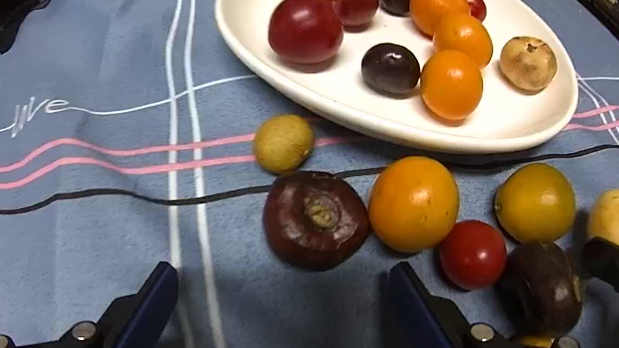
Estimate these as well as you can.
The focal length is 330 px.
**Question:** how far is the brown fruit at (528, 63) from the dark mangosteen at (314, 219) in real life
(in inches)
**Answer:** approx 7 inches

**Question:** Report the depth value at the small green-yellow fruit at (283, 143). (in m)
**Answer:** Looks like 0.14 meters.

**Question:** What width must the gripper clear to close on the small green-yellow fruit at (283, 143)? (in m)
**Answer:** Approximately 0.03 meters.

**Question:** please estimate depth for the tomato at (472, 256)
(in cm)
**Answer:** It's 11 centimeters away.

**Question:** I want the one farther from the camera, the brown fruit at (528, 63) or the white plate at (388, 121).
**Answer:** The brown fruit is deeper.

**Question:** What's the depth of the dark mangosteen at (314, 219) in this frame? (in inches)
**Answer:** 5 inches, roughly.

